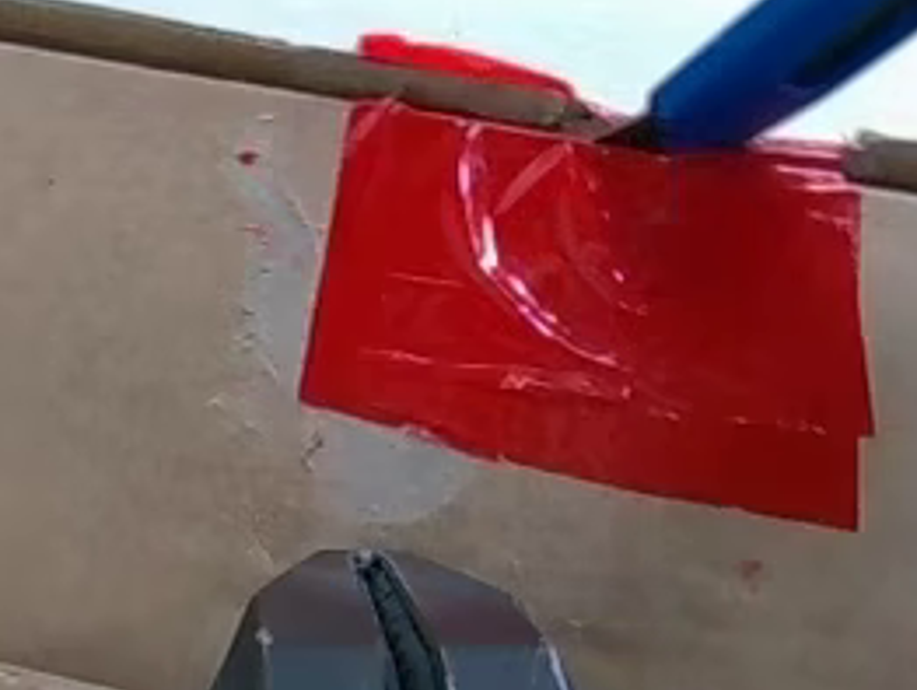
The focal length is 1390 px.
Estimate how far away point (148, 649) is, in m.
0.103
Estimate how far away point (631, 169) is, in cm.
12.7
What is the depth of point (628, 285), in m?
0.122
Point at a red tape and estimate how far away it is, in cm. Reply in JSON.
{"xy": [635, 320], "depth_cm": 12.0}
